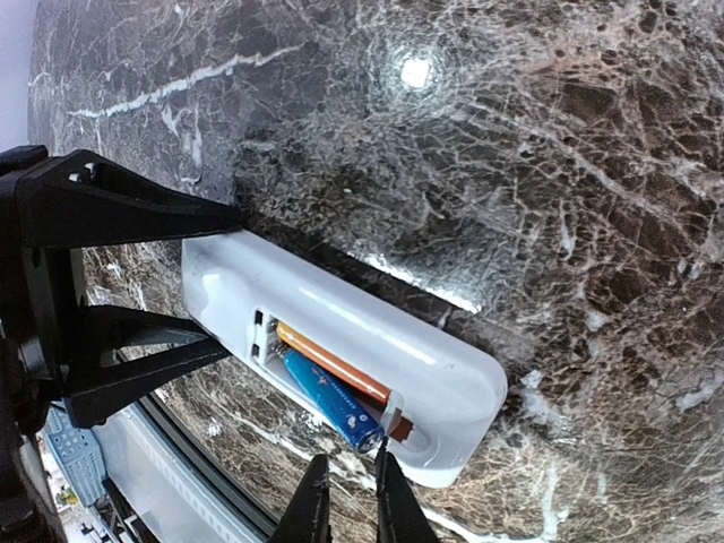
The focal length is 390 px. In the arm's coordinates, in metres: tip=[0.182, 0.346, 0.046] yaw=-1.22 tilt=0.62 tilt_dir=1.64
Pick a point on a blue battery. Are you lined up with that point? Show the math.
Blue battery: pixel (322, 387)
Spot straight below the gripper: (377, 443)
Offset right in the image: about -0.022 m
Offset up in the image: about 0.011 m
Image right, in the arm's axes = (cos(yaw), sin(yaw)) = (cos(-1.22), sin(-1.22)) = (0.344, -0.939)
Image up, in the arm's axes = (-sin(yaw), cos(yaw)) = (0.939, 0.344)
Move = offset right * image right + offset up * image up = -0.022 * (0.344, -0.939) + 0.011 * (0.939, 0.344) = (0.003, 0.024) m
New position = tip + move = (0.182, 0.346) + (0.003, 0.024) = (0.185, 0.370) m
Length of the move = sqrt(0.003^2 + 0.024^2) = 0.024 m
Lined up (within 0.02 m)? 0.024 >= 0.02, so no
